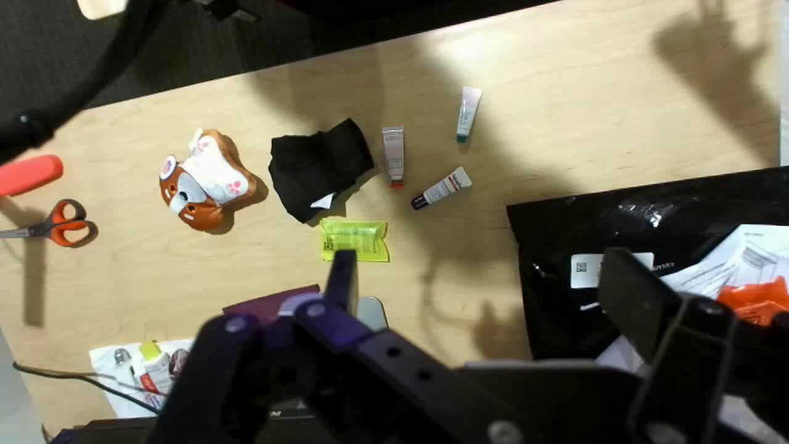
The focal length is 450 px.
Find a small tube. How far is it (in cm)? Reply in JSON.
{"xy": [456, 180], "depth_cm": 59.5}
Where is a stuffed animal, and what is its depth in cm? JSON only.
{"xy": [206, 184], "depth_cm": 60.0}
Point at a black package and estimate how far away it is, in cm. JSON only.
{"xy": [322, 161], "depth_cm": 59.1}
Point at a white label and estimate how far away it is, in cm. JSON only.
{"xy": [584, 263], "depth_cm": 57.8}
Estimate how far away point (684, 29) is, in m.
0.518
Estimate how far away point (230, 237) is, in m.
0.683
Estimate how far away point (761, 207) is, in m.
0.541
